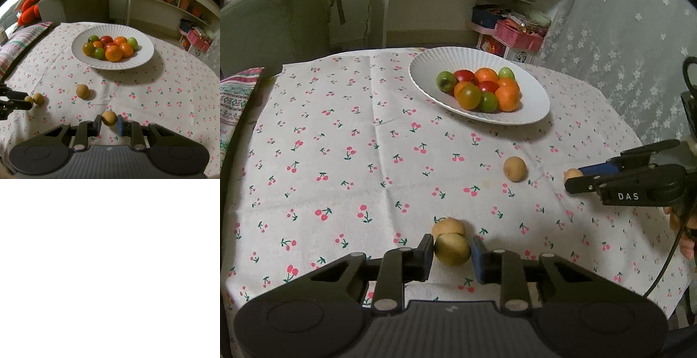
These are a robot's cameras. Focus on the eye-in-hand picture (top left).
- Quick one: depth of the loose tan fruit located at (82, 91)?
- About 18.8 cm from the camera.
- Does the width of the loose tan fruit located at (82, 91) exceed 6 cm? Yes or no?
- No.
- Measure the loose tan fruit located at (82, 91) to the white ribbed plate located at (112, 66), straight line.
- About 7.6 cm apart.
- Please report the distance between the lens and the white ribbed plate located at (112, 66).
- Depth: 19.7 cm.
